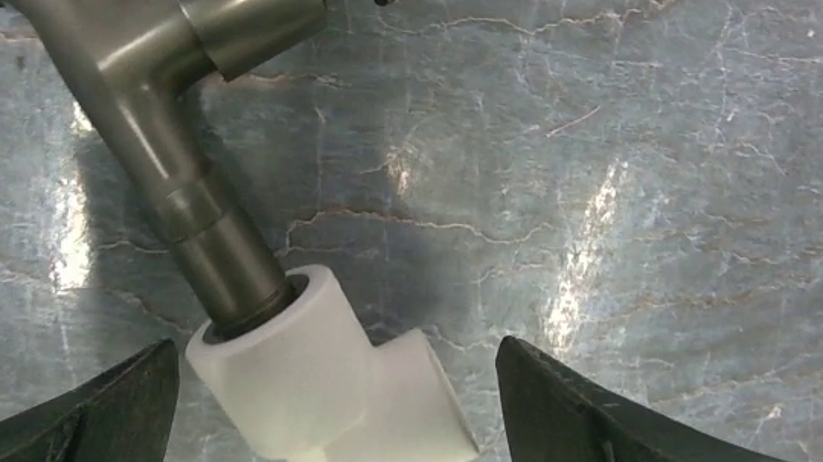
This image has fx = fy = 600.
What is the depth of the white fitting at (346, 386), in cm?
13.8
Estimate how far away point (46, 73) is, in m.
0.13
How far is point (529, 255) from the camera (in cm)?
16.5
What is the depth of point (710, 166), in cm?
16.7
